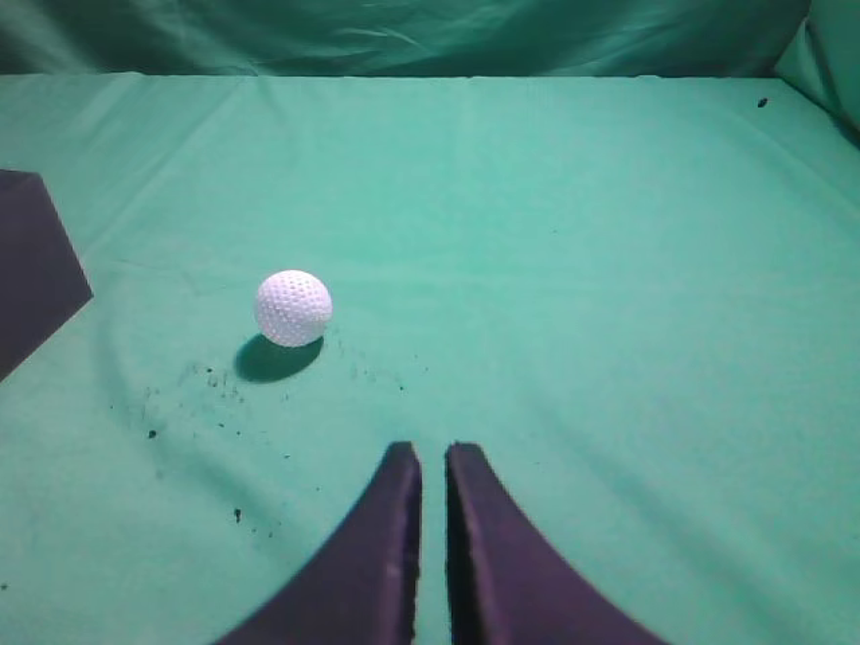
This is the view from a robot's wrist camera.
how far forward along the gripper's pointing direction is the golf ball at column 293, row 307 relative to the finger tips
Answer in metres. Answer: 0.20 m.
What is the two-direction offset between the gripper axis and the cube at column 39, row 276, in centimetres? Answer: Left 20 cm, then down 6 cm.
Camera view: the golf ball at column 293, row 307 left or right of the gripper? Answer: Left.
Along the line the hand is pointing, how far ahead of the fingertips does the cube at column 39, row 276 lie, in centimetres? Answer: 23 cm.
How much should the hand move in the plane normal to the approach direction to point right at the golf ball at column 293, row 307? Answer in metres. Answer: Left 0.06 m, then down 0.06 m.
